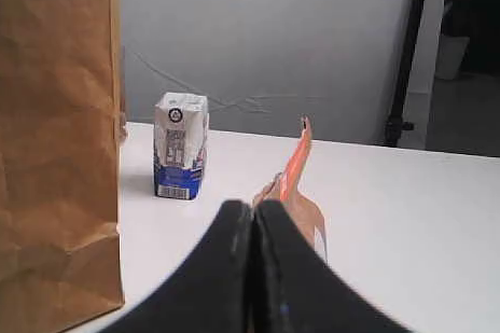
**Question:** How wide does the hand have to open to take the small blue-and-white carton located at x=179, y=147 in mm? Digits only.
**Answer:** 51

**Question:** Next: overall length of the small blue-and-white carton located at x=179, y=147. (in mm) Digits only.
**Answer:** 108

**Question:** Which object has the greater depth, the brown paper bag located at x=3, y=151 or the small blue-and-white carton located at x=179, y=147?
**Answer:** small blue-and-white carton

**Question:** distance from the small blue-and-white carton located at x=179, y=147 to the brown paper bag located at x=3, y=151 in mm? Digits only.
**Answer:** 227

